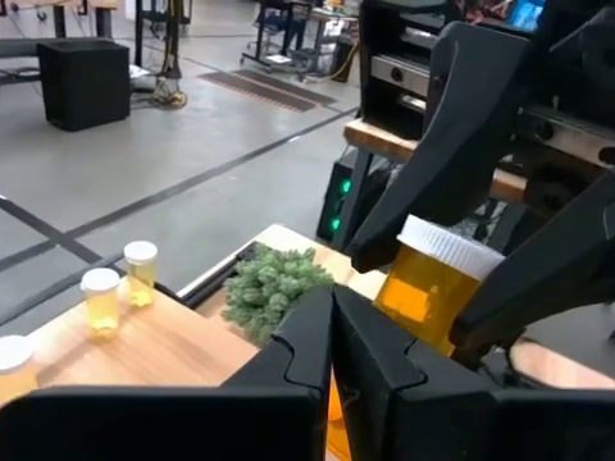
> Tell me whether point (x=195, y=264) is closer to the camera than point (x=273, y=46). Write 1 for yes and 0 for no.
1
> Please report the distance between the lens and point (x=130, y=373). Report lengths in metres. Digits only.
0.32
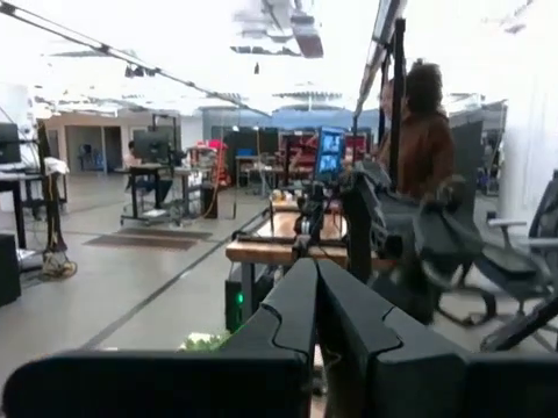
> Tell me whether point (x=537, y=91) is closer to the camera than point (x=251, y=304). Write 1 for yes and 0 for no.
0
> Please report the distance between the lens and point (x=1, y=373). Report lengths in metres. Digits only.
2.13
